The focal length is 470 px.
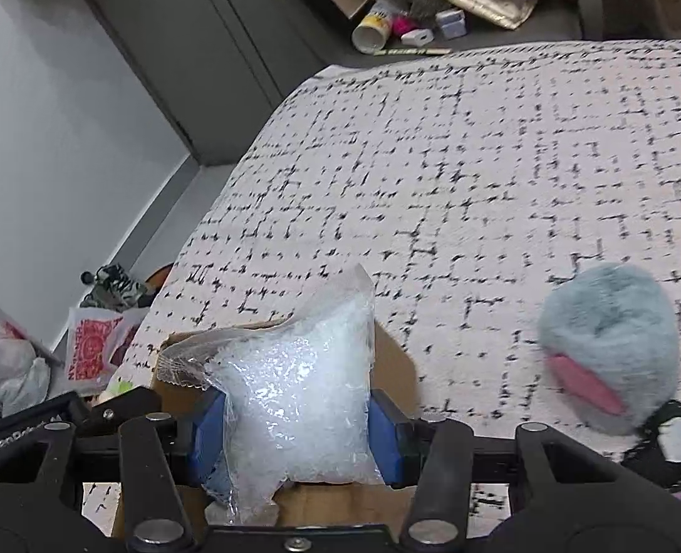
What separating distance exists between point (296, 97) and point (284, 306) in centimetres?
40.5

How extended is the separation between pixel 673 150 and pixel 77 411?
0.482 metres

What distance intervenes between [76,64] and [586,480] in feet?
5.409

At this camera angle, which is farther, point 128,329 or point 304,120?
point 128,329

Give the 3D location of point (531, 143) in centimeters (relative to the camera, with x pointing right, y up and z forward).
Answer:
(19.4, 13.3, 43.2)

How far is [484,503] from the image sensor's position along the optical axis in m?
0.247

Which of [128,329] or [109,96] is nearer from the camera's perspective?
[128,329]

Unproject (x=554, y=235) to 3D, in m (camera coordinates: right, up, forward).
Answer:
(0.173, 0.033, 0.349)

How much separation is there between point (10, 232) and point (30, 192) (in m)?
0.135

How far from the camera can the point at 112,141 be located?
1405 millimetres

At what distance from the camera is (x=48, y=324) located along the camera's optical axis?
123.5cm

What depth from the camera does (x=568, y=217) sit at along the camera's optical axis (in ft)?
1.167

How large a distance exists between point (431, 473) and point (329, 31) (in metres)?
0.855

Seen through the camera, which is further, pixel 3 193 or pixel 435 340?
pixel 3 193

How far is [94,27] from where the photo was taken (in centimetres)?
127.7

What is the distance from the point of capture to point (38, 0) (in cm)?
106.3

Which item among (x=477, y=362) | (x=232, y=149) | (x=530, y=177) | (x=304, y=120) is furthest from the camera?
(x=232, y=149)

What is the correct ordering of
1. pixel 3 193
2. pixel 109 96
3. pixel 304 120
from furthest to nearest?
pixel 109 96, pixel 3 193, pixel 304 120

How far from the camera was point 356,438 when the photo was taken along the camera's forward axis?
129mm

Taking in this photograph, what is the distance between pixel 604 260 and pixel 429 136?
0.844ft

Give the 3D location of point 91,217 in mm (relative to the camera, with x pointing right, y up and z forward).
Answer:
(-803, 196, 1361)

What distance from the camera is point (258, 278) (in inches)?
18.12

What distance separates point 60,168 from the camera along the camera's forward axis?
1242 millimetres
